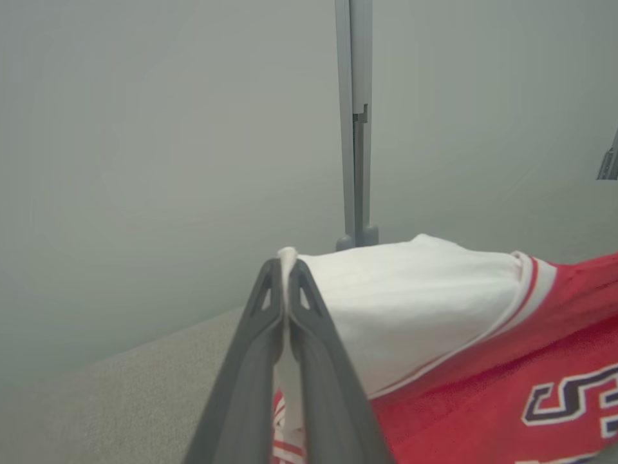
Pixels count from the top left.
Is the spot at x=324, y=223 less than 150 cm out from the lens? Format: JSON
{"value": true}
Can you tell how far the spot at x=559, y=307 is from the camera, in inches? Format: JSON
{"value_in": 6.4}
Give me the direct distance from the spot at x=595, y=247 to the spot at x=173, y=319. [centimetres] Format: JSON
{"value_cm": 64.1}
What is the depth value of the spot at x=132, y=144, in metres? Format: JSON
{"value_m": 0.443}
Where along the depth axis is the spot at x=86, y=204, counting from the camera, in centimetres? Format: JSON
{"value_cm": 44.0}
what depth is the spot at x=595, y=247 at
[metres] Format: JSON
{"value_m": 0.376}
